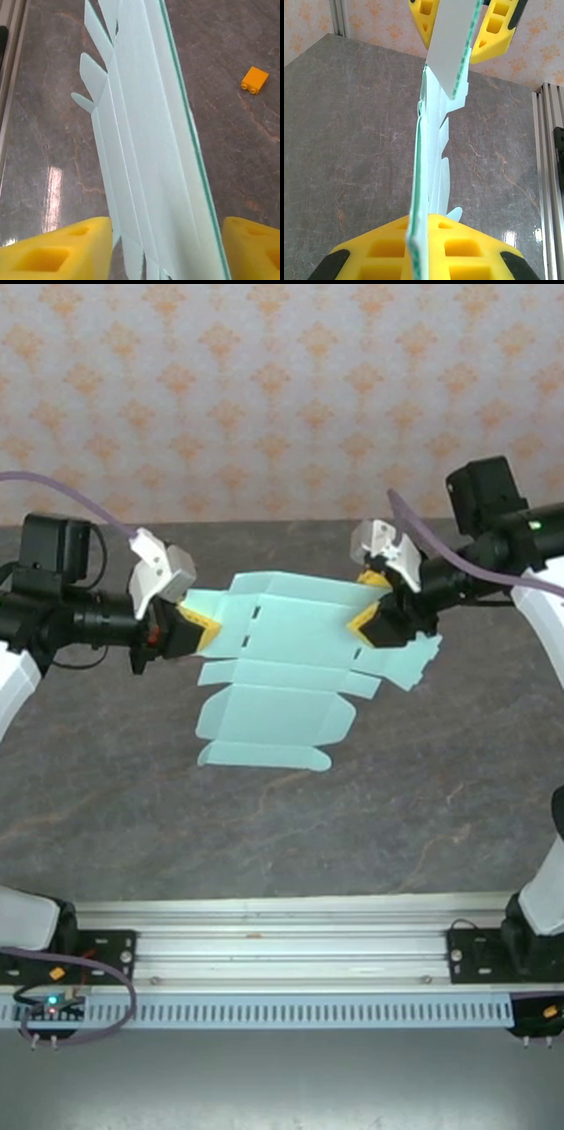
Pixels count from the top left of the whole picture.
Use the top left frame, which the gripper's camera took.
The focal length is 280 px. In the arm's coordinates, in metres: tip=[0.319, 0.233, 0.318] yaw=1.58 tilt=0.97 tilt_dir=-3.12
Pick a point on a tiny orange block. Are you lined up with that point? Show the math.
Tiny orange block: at (255, 79)
Where the gripper would land if it went straight down: (173, 269)
Offset right in the image ≈ 0.141 m
Offset up in the image ≈ 0.285 m
Image right, in the arm's axes = (cos(yaw), sin(yaw)) = (cos(1.58), sin(1.58)) = (-0.009, 1.000)
Image up, in the arm's axes = (-sin(yaw), cos(yaw)) = (-1.000, -0.009)
Move = offset right × image right + offset up × image up = 0.141 × (-0.009, 1.000) + 0.285 × (-1.000, -0.009) = (-0.286, 0.138) m
New position = tip + move = (0.319, 0.233) + (-0.286, 0.138) = (0.033, 0.371) m
Length of the move = √((-0.286)² + 0.138²) = 0.318 m
Lined up (within 0.02 m)? 0.318 ≥ 0.02, so no
